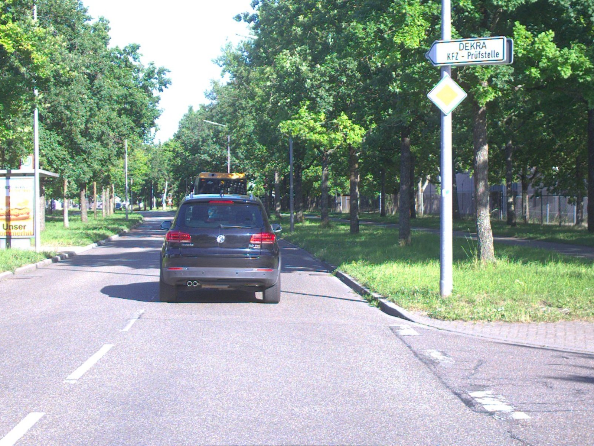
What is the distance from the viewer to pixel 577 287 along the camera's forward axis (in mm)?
18563

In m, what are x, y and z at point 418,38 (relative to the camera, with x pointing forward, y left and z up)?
(21.69, -2.07, 3.13)

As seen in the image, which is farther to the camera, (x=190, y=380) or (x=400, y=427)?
(x=190, y=380)

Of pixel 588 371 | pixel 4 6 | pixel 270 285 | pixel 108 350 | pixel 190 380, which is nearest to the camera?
pixel 190 380

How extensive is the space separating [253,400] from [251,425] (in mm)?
1101

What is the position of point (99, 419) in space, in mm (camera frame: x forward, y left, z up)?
(8932, 1390, -1372)

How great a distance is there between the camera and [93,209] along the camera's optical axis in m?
79.1

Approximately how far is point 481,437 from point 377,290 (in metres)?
13.0

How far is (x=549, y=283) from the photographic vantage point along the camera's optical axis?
1948cm

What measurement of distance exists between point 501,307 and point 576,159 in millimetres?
47160

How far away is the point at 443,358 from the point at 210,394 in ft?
11.7

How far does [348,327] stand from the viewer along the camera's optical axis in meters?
16.0

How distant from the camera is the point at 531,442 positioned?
836 centimetres

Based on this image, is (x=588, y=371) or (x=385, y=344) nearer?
(x=588, y=371)

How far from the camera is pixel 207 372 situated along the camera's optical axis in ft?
37.6

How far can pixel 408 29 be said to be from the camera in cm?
2216

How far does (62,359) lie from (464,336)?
5117 mm

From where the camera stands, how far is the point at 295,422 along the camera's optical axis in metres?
8.90

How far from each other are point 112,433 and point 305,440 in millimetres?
1324

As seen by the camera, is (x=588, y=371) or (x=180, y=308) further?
(x=180, y=308)

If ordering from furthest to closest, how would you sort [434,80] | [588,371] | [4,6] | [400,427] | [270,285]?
[4,6] > [434,80] > [270,285] > [588,371] > [400,427]

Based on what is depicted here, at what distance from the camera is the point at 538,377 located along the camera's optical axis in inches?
448

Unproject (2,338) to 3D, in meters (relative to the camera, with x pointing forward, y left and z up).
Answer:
(14.56, 3.38, -1.31)
